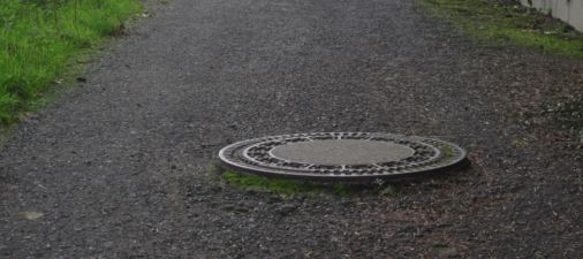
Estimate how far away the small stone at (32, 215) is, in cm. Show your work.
Edges: (20, 214), (44, 214)
Real size ≈ 11.0 cm
Size in pixels = 44 - 20 = 24 px
Focal length ≈ 1040 px
Depth = focal length * real size / size in pixels = 1040 * 11.0 / 24 = 476.7 cm
